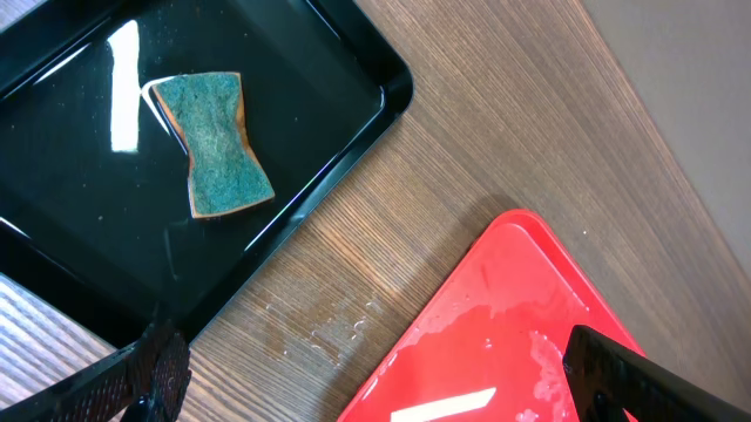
* **the sponge at (200,99) vertical misalignment, end effector frame:** Up: 0.031 m.
* **lateral correction for the black tray at (102,238):** Left.
* **the sponge at (200,99) lateral position vs fingertips:** Left: 0.110 m.
* **remaining stroke from the jaw tips to the black tray at (102,238):** 0.144 m.
* **the sponge at (200,99) distance to camera:** 0.238 m.
